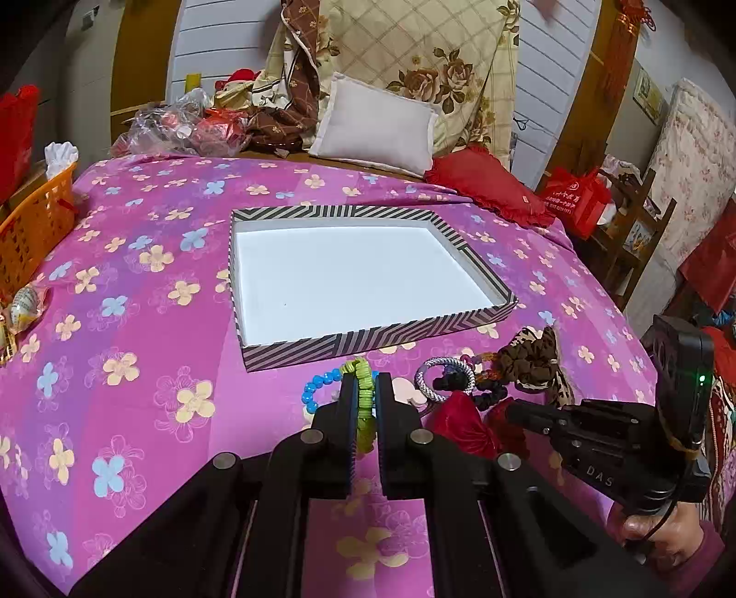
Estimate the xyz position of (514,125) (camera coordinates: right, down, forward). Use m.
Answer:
(0.645, -0.805, 0.927)

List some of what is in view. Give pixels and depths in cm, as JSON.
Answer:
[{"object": "flowered bedspread", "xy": [137, 331], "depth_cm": 21.2}]

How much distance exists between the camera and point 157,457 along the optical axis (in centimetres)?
14.6

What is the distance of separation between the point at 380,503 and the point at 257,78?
110.6cm

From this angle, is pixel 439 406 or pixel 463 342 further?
pixel 463 342

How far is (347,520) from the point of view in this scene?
6.18 inches

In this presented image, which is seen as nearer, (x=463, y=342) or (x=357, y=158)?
(x=463, y=342)

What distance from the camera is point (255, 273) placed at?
0.305 meters

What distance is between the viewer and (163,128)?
0.560 m

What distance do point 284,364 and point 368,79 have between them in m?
1.040

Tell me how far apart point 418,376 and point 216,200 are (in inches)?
16.67

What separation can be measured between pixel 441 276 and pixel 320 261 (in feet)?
0.550

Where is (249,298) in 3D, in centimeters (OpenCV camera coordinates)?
(-12.4, -1.1, 27.7)

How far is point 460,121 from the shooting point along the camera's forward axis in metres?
0.847

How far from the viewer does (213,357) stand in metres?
0.222

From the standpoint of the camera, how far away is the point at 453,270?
408 mm

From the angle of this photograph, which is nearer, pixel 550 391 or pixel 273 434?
pixel 273 434

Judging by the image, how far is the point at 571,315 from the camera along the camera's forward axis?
424 millimetres
